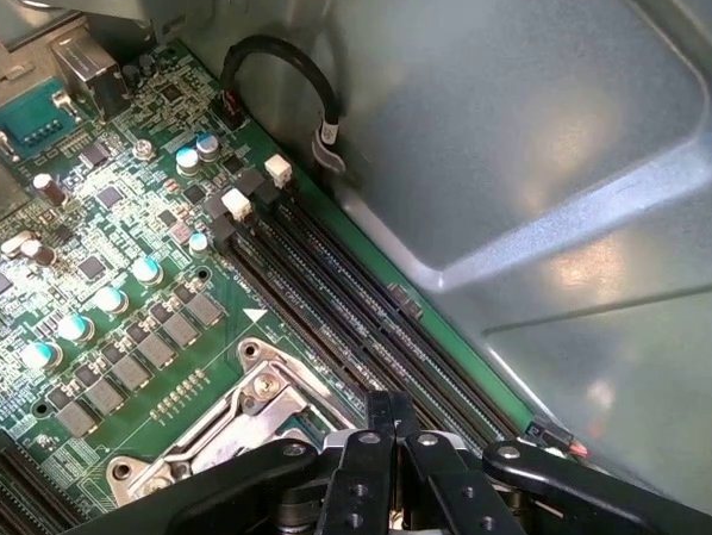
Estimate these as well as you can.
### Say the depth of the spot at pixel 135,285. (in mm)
161mm

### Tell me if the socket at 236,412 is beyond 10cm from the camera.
yes

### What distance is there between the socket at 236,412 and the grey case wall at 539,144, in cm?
12.2cm

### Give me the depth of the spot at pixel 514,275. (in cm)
13.7cm

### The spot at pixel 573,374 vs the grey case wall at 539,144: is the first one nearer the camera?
no

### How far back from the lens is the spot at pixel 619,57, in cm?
8.0cm

